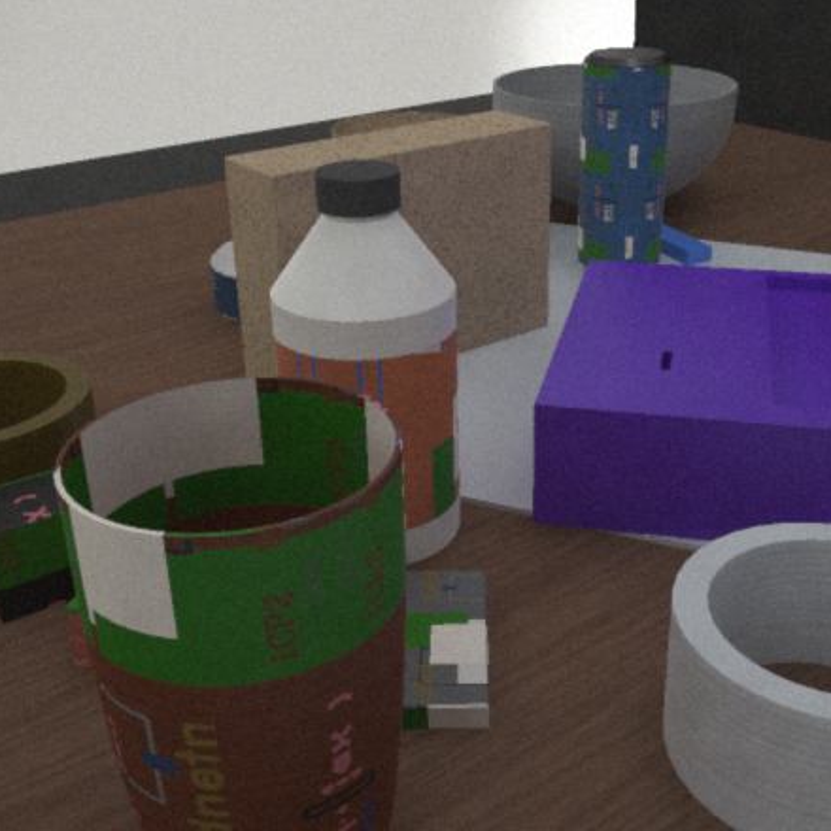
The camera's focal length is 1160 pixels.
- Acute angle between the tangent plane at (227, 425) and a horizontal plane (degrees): 90
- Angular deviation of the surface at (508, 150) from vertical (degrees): 0
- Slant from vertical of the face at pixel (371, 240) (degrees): 36
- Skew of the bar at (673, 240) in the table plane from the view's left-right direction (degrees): 67
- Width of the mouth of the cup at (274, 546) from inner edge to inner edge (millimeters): 77
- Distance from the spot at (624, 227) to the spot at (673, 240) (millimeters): 63
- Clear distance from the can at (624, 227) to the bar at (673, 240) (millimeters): 11
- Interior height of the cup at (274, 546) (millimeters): 114
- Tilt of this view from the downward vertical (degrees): 64
